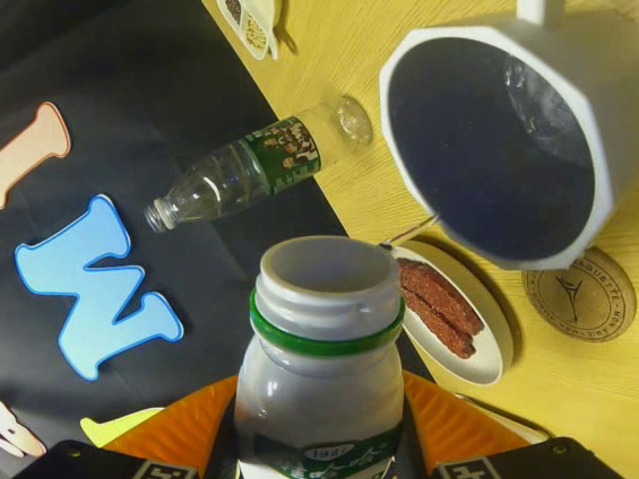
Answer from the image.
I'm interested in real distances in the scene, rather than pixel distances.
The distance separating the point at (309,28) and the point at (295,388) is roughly 392 millimetres.
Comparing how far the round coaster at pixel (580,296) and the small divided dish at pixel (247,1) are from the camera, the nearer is the round coaster.
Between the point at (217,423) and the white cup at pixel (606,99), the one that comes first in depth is the white cup at pixel (606,99).
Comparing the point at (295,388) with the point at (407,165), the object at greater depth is the point at (407,165).
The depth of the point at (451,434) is 92 millimetres.
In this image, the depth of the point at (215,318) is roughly 664 millimetres.
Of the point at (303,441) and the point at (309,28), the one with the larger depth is the point at (309,28).
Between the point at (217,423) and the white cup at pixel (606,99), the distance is 154 millimetres.
